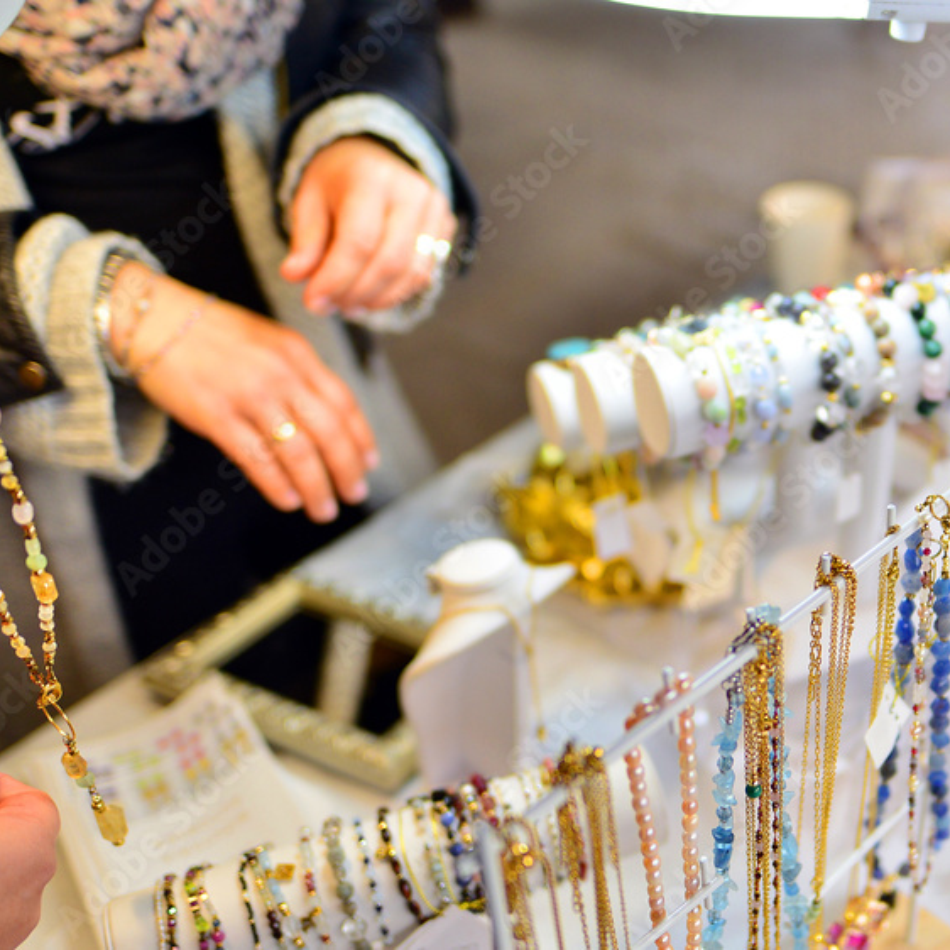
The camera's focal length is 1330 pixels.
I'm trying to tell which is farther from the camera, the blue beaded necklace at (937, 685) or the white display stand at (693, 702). Farther: the blue beaded necklace
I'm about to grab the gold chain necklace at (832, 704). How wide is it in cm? Best guess: 1.9 centimeters.
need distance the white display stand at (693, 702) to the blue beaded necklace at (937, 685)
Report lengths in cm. My estimate is 18.5 centimeters.
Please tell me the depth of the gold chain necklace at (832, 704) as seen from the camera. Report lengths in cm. Maybe 65.8 centimeters.
